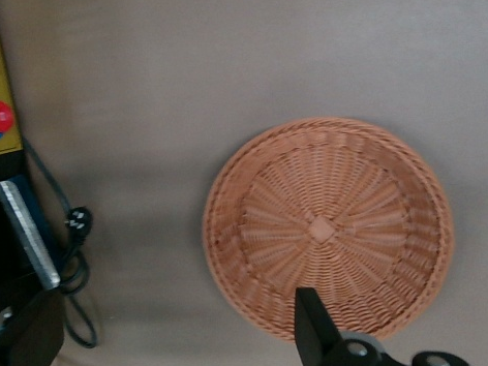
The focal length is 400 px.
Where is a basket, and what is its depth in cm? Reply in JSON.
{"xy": [326, 205], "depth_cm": 51.5}
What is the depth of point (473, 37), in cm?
46.5
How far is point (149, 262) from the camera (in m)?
0.59
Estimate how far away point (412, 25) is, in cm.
47.4
